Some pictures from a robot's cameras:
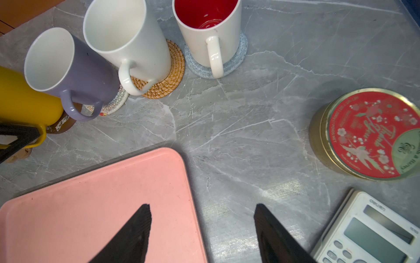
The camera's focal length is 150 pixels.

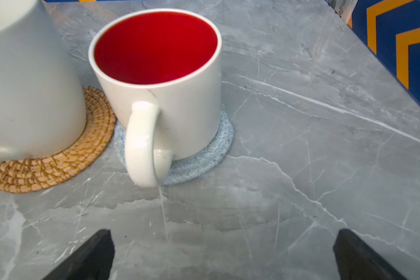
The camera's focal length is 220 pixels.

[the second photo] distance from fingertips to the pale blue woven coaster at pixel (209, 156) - 93 mm.
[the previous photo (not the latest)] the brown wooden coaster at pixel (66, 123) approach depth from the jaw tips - 196 mm.
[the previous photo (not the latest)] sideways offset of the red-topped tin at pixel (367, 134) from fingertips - Right 184 mm.
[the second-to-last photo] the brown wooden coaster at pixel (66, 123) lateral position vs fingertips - Left 263 mm.
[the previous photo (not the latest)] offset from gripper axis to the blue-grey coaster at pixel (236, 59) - Right 54 mm, up 72 mm.
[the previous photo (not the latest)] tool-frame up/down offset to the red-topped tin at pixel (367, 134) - Up 7 mm.
